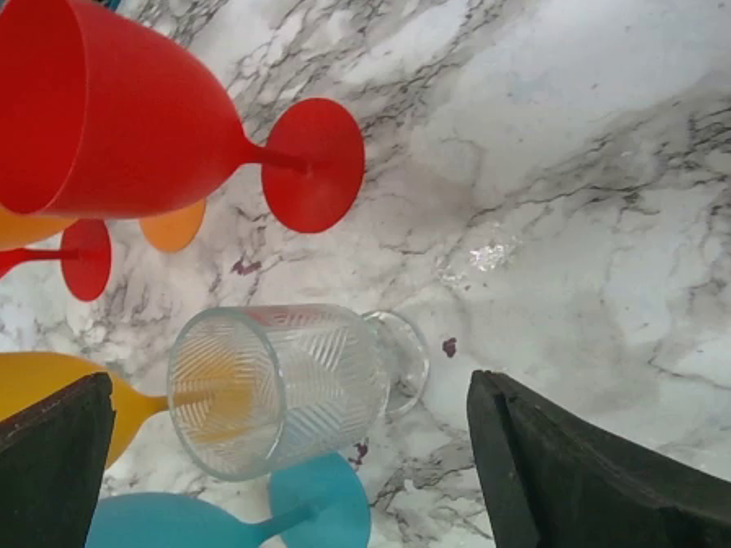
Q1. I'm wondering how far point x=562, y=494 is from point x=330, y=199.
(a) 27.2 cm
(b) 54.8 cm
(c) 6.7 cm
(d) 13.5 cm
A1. a

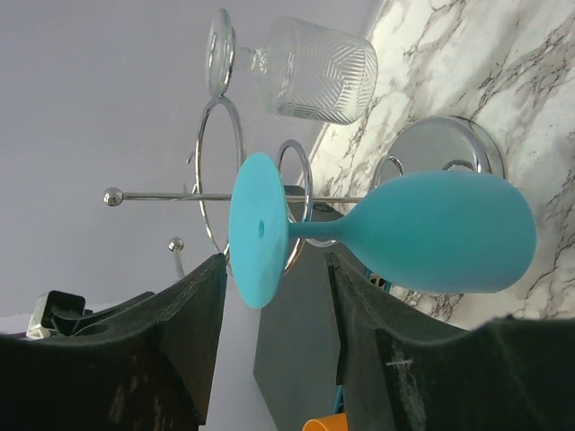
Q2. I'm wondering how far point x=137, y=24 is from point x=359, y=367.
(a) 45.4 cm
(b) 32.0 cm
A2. a

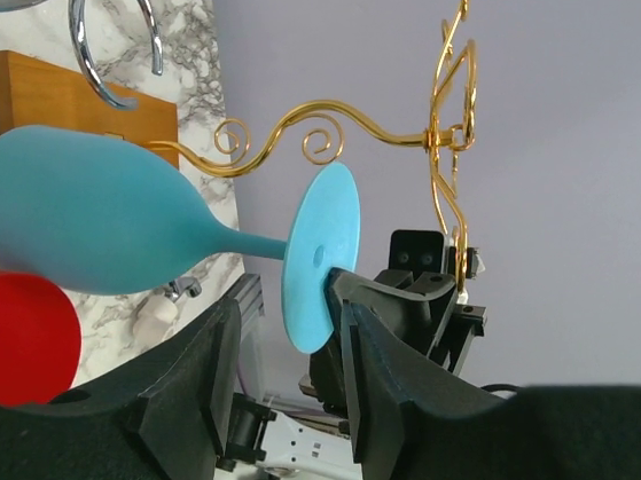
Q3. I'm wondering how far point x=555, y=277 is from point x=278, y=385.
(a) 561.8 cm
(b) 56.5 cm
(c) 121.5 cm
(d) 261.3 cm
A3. b

